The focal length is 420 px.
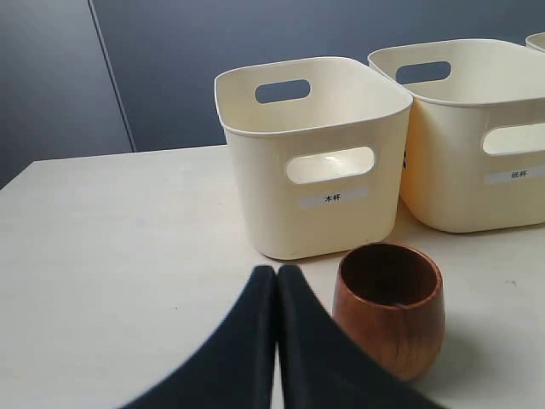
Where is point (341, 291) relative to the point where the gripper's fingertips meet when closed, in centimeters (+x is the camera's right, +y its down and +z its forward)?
(4.7, 4.1, 17.0)

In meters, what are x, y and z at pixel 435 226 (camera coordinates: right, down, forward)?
(0.180, 0.044, 0.461)

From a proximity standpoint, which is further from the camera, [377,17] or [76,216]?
[377,17]

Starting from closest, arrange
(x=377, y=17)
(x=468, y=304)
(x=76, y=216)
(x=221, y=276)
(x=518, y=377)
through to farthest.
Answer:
(x=518, y=377) < (x=468, y=304) < (x=221, y=276) < (x=76, y=216) < (x=377, y=17)

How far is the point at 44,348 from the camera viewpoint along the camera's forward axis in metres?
0.373

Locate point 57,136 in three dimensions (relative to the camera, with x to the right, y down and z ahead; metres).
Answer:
(-0.528, -0.121, 1.047)

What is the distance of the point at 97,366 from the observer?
0.350 meters

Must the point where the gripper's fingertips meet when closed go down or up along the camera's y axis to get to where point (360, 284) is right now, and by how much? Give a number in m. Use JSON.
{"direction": "down", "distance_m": 0.048}

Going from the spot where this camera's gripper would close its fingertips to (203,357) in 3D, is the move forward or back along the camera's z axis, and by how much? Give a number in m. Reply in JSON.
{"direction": "back", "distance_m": 0.047}

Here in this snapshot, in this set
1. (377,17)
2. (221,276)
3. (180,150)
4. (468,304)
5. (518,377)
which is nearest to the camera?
(518,377)

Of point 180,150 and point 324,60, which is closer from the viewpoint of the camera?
point 324,60

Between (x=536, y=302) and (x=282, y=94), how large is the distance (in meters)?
0.681

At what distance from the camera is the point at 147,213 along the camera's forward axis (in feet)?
1.828

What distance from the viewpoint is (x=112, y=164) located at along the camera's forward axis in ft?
2.304

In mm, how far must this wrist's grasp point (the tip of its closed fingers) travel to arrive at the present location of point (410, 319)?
176

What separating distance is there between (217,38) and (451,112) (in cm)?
68.0

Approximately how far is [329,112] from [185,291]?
33.0cm

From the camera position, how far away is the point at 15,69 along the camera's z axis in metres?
0.964

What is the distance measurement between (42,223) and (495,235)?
55.2 cm

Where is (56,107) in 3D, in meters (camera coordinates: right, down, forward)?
(-0.514, -0.187, 1.015)

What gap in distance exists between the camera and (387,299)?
0.347m

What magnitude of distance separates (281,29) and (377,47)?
220mm

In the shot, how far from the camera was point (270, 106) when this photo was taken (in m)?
0.596

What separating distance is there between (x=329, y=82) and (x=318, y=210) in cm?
25.3

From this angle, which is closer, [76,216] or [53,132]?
[76,216]

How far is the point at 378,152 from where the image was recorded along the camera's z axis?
0.387 metres

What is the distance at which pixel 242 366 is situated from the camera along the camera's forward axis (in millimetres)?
70
